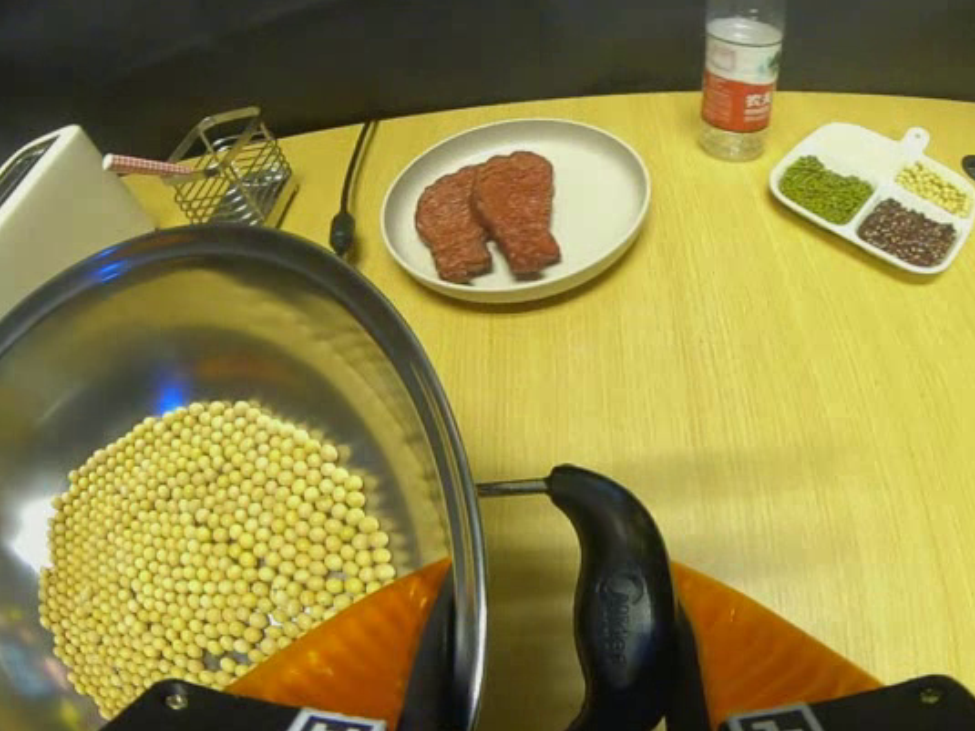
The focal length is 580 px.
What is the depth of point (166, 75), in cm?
47.4
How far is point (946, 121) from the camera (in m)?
0.485
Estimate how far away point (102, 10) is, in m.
0.373
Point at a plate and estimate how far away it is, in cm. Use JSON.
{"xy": [600, 166], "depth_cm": 47.2}
